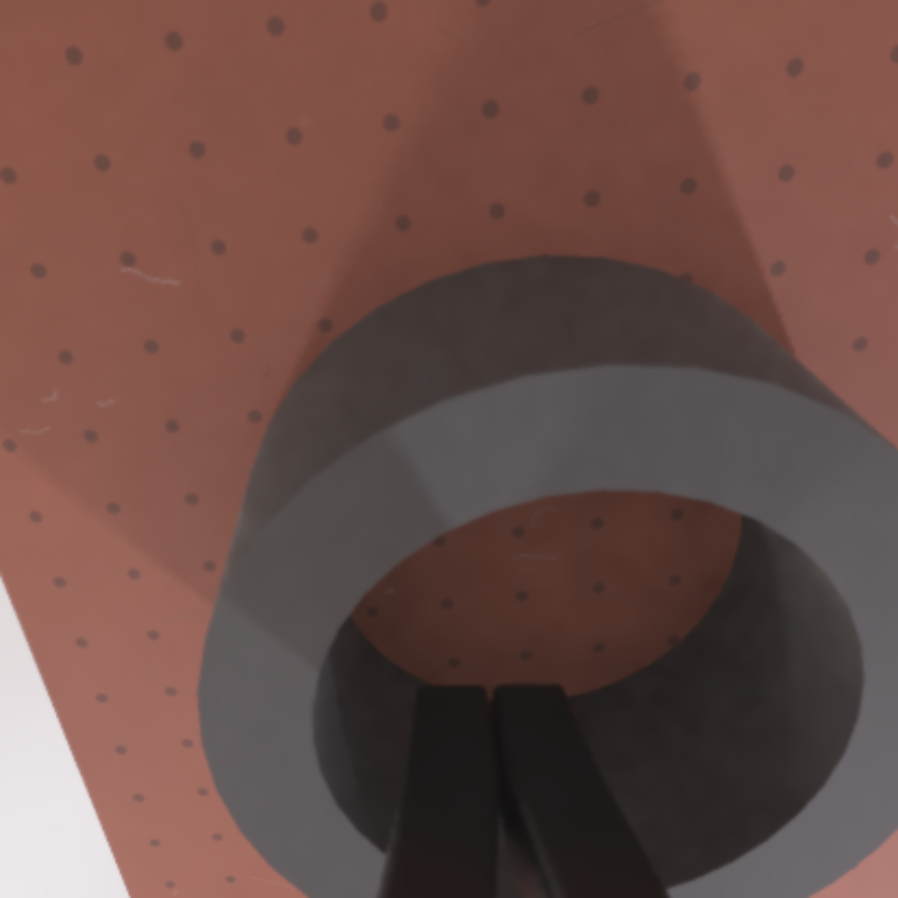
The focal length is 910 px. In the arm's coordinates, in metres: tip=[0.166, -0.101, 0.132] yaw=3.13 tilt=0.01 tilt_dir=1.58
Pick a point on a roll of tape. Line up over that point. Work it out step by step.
Roll of tape: at (683, 740)
Where the gripper would land: (462, 539)
Offset right in the image ≈ 0.039 m
Offset up in the image ≈ -0.031 m
Image right, in the arm's axes = (cos(yaw), sin(yaw)) = (cos(3.13), sin(3.13)) = (-1.000, 0.012)
Image up, in the arm's axes = (-sin(yaw), cos(yaw)) = (-0.012, -1.000)
Move = offset right × image right + offset up × image up = 0.039 × (-1.000, 0.012) + (-0.031) × (-0.012, -1.000) = (-0.039, 0.031) m
Goal = tip + move = (0.166, -0.101) + (-0.039, 0.031) = (0.127, -0.070) m
Distance to move = √((-0.039)² + 0.031²) = 0.050 m
Lined up before the move (within 0.02 m)? 0.050 ≥ 0.02, so no
